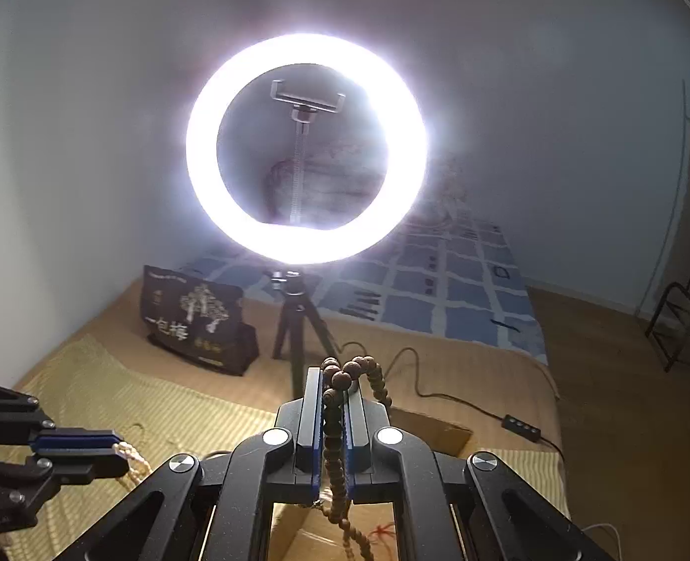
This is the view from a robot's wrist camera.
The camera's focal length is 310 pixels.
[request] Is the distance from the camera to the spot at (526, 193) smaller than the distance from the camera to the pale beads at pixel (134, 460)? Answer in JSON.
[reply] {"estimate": false}
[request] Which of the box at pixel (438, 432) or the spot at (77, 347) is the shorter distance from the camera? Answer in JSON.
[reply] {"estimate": "box at pixel (438, 432)"}
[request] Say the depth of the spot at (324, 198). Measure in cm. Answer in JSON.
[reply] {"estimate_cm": 112.8}
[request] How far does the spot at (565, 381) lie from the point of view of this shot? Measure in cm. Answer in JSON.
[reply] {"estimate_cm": 87.0}
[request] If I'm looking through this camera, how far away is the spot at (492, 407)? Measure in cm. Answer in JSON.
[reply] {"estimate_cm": 41.3}
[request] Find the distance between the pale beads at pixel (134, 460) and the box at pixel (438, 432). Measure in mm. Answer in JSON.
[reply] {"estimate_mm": 328}
